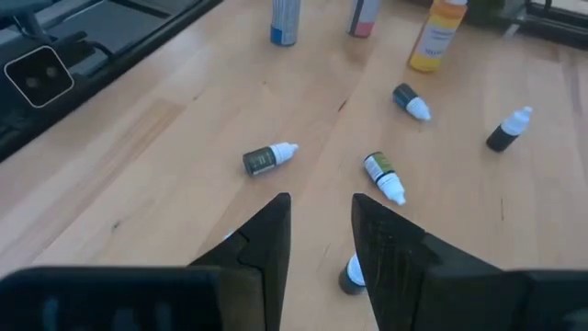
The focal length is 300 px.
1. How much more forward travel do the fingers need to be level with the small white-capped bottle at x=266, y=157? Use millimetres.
roughly 135 millimetres
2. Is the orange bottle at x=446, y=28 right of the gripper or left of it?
right
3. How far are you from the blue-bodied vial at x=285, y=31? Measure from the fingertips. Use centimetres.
roughly 30.6 centimetres
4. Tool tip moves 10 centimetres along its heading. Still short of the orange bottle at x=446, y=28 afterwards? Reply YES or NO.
YES
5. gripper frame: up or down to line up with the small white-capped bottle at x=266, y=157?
down
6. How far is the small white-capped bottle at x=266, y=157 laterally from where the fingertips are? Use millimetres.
left by 32 millimetres
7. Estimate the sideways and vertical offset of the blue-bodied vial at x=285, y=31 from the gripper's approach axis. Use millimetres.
left by 20 millimetres and up by 81 millimetres
